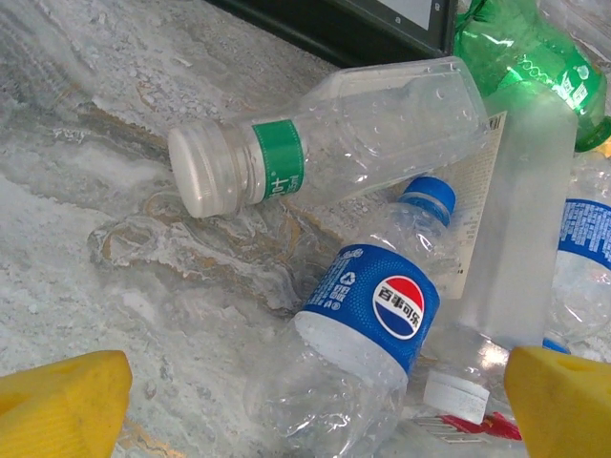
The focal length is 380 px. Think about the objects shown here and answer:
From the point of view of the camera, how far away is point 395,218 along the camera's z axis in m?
0.180

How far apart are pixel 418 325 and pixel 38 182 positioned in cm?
17.6

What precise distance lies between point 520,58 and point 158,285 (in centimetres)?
25.8

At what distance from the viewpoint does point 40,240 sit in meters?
0.157

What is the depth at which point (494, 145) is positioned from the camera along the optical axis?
8.81 inches

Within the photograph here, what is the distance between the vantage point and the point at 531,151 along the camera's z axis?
0.220m

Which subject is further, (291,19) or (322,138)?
(291,19)

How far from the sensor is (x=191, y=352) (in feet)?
0.572

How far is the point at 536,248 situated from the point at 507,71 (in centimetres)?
12.3

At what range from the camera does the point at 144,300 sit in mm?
170

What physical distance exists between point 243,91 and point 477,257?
6.13 inches

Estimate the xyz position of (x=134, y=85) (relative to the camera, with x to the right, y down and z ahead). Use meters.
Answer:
(-0.087, -0.072, 0.184)

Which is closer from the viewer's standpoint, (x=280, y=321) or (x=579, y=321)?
(x=280, y=321)

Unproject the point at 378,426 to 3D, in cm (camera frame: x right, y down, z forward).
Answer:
(2.7, 7.9, 14.8)

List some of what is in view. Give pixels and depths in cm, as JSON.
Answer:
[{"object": "Pepsi bottle", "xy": [368, 316], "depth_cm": 15.1}]

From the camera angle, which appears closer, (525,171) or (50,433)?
(50,433)

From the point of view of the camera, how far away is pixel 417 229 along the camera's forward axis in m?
0.180

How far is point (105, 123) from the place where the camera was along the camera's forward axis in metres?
0.176
